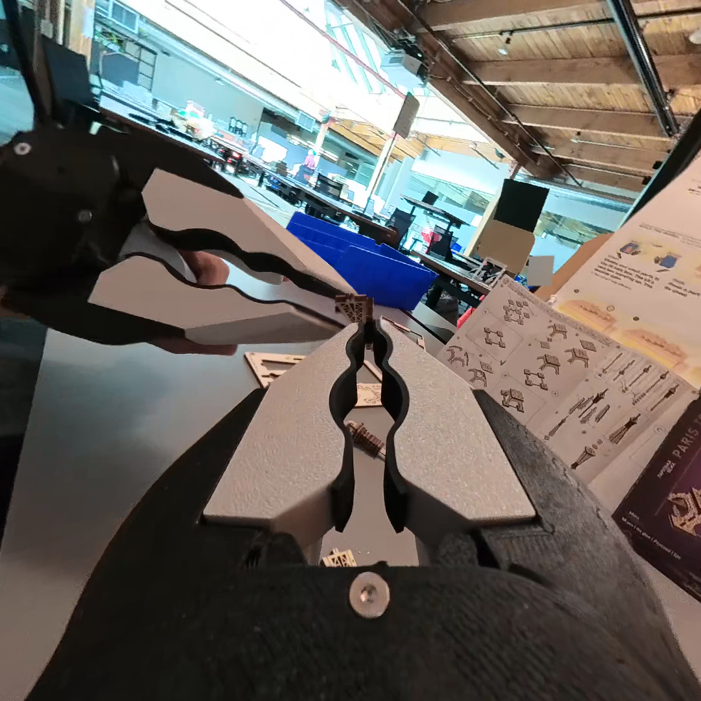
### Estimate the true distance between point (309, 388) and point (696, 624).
Approx. 38.4 cm

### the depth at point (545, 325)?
Approx. 47.3 cm

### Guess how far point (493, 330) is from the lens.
Approx. 49.5 cm

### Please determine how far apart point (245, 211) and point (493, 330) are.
Approx. 42.8 cm

